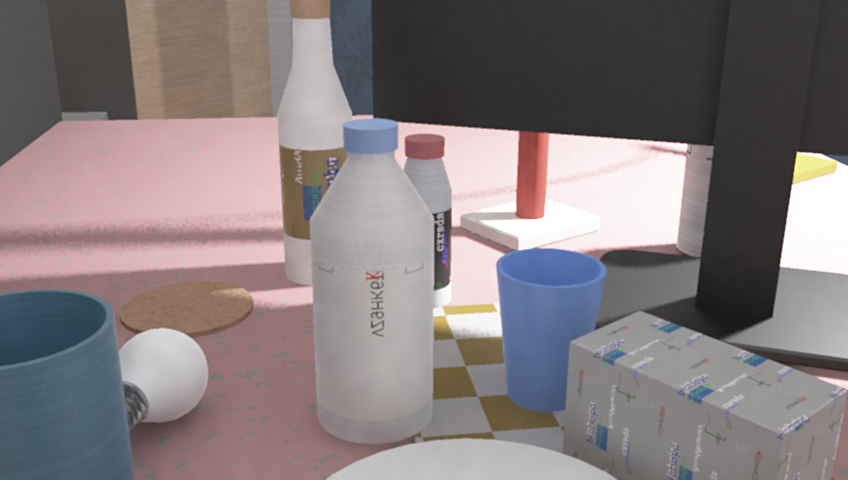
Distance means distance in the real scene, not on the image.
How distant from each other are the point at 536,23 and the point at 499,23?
1.12 inches

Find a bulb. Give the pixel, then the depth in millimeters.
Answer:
[161,376], 498 millimeters

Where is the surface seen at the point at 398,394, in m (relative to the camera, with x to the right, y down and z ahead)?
(-0.014, 0.087, 0.496)

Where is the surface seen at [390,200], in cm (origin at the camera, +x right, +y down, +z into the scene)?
(-1.8, -2.1, 46.8)

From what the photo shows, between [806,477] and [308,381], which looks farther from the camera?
[308,381]

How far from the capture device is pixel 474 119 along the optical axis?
69.7cm

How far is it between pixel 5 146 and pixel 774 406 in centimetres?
99.6

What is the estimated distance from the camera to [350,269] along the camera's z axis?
469mm

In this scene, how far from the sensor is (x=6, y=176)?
1.04m

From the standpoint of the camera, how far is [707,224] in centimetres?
63.8

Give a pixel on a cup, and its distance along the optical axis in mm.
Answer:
[545,319], 509 mm

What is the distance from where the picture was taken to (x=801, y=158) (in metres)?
1.08

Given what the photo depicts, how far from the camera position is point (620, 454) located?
0.46m

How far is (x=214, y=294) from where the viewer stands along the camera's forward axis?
0.70 m

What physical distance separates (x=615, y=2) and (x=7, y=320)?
0.45 meters

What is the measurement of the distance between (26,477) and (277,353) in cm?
25.3

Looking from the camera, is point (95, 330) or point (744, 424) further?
point (95, 330)

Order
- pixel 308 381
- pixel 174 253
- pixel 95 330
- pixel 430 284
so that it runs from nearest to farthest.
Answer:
1. pixel 95 330
2. pixel 430 284
3. pixel 308 381
4. pixel 174 253

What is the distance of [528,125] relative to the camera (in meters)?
0.68
